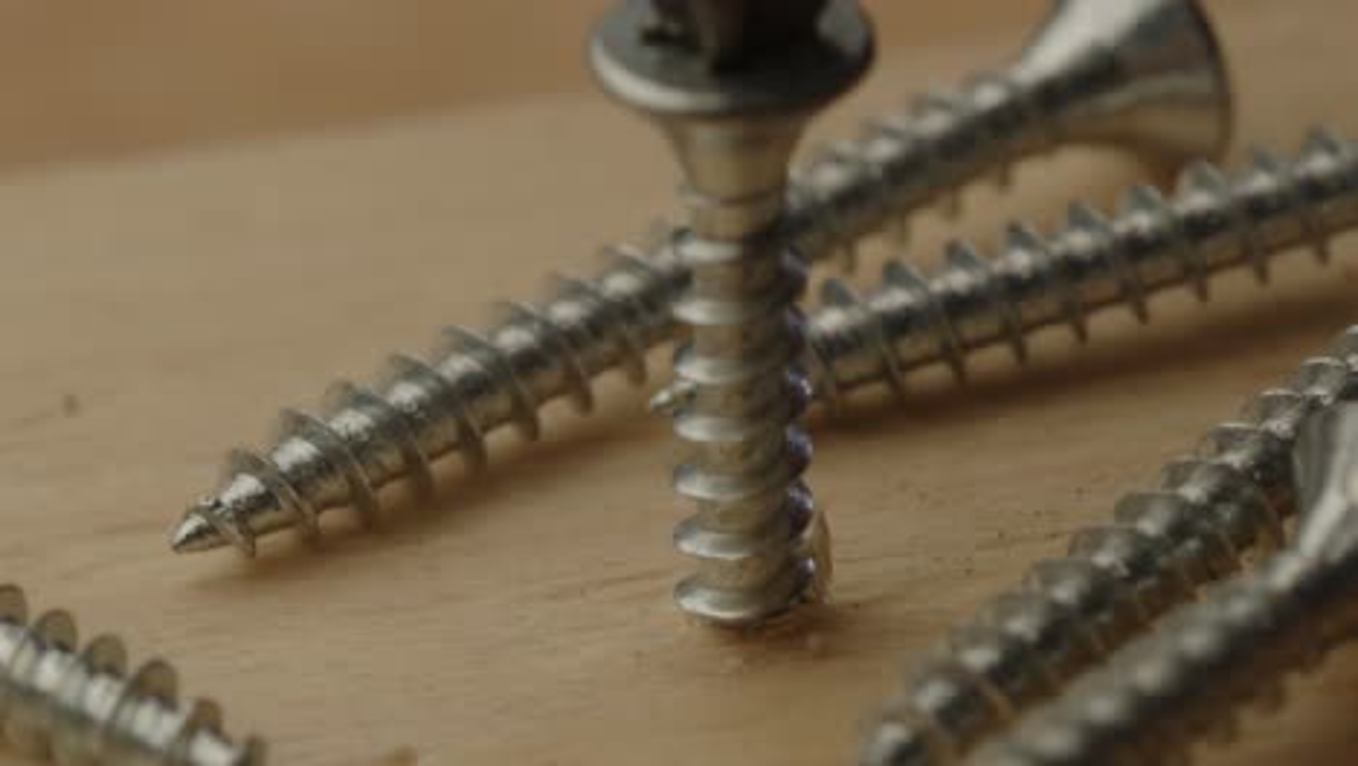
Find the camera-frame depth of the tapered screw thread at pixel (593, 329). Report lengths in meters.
0.128 m

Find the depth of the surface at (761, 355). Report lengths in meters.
0.113 m

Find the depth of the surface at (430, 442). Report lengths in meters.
0.124 m

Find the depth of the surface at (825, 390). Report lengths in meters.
0.127 m

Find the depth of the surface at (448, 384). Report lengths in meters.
0.125 m

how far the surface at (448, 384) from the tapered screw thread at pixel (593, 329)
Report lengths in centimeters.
0.6 cm

